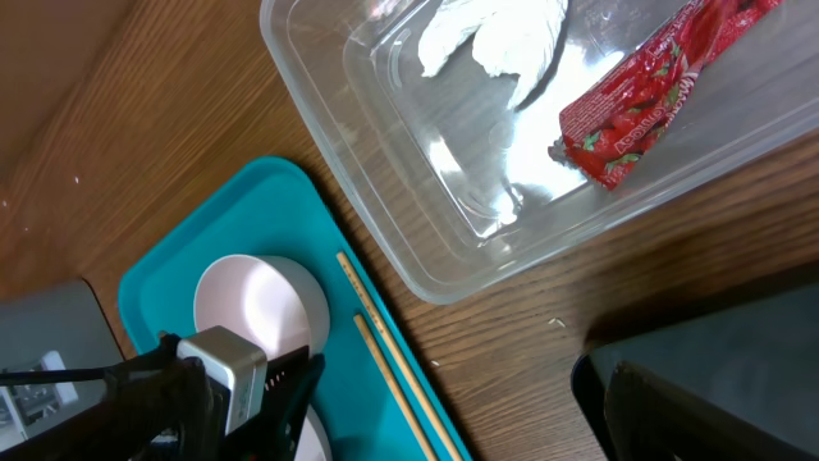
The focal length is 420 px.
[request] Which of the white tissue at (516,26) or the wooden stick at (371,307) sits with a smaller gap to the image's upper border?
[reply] The white tissue.
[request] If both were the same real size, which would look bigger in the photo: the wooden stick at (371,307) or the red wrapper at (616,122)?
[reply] The red wrapper.
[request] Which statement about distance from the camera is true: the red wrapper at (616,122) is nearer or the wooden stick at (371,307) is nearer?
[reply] The red wrapper is nearer.
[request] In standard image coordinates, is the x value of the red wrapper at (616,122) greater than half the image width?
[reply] Yes.
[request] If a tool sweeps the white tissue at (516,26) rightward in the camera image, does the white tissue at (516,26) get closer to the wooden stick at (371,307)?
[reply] No.
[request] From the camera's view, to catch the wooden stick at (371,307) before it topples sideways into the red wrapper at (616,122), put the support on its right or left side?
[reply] Right.
